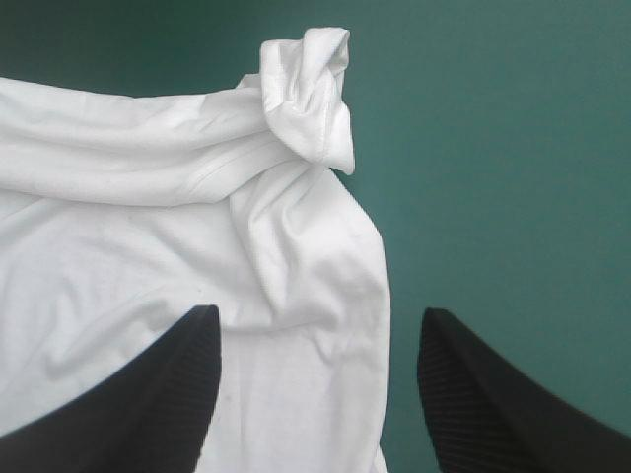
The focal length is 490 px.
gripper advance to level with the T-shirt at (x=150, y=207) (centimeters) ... 25
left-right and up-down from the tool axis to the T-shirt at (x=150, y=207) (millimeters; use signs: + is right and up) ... -127, -54
